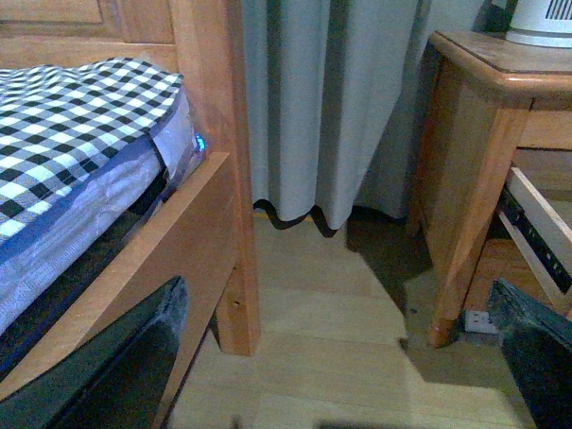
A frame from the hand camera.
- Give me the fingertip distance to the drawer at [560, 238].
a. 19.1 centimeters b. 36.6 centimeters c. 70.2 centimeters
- b.
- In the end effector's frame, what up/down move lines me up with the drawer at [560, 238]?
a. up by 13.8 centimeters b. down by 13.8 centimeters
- b.
